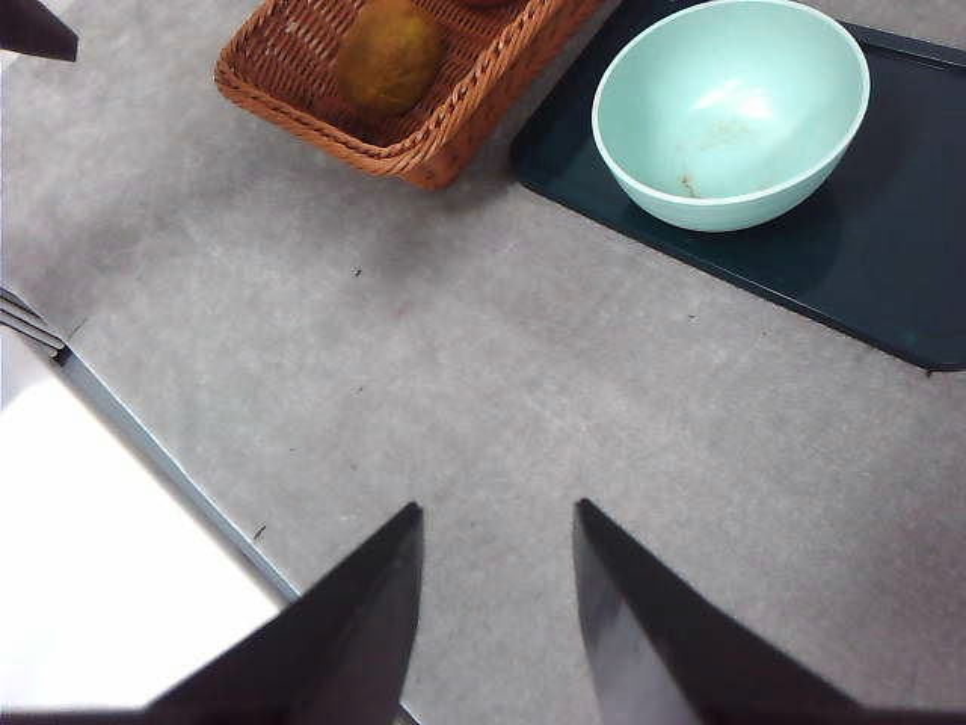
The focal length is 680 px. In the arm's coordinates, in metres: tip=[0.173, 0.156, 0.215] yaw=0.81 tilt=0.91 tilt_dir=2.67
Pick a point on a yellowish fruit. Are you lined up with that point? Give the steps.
Yellowish fruit: pixel (388, 52)
Going straight down, the gripper lands at: (651, 641)
Offset right in the picture ~ -0.108 m
Offset up in the picture ~ 0.314 m
Picture right, in the arm's axes = (cos(yaw), sin(yaw)) = (cos(0.81), sin(0.81)) = (0.689, 0.724)
Picture up, in the arm's axes = (-sin(yaw), cos(yaw)) = (-0.724, 0.689)
Move = offset right * picture right + offset up * picture up = -0.108 * (0.689, 0.724) + 0.314 * (-0.724, 0.689) = (-0.302, 0.138) m
Target = tip + move = (0.173, 0.156) + (-0.302, 0.138) = (-0.129, 0.294) m
Length of the move = sqrt((-0.302)**2 + 0.138**2) = 0.332 m
Lined up (within 0.02 m)? 0.332 >= 0.02, so no
